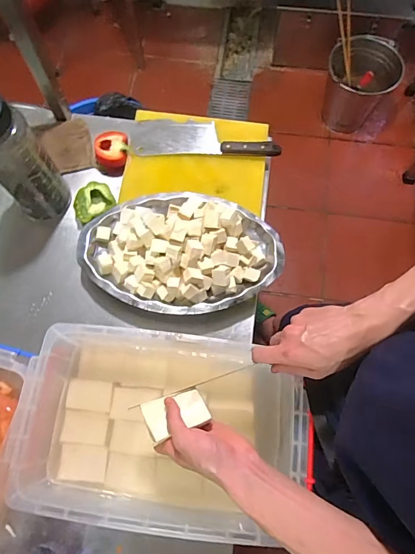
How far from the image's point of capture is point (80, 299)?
743 millimetres

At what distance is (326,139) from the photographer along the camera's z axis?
175.9 centimetres

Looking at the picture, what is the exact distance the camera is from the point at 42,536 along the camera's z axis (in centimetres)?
59.8

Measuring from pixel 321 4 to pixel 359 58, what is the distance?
28.7 cm

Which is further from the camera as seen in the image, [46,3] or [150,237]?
[46,3]

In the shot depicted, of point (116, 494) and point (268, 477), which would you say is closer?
point (268, 477)

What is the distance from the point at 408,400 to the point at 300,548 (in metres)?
0.18

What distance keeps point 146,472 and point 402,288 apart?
454 mm

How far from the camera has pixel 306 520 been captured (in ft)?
1.21

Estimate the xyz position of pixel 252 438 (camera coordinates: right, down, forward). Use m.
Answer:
(0.069, 0.249, 0.577)

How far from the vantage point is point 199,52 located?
1.89 metres

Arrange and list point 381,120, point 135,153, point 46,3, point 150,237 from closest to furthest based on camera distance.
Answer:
point 150,237 < point 135,153 < point 46,3 < point 381,120

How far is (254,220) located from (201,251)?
13.9cm

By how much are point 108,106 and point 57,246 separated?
73.5cm

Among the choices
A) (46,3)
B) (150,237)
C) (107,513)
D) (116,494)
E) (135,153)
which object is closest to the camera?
(107,513)

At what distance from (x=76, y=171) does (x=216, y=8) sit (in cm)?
176.3

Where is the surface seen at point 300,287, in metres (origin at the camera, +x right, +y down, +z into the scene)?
(0.455, 0.050, 1.833)

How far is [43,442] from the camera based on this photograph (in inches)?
23.18

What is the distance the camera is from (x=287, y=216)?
171.1 cm

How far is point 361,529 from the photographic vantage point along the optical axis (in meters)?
0.37

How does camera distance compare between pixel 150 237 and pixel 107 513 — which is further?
pixel 150 237

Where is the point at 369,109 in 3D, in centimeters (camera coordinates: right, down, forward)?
(75.0, -77.3, 173.1)

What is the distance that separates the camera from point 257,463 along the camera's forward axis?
0.41m
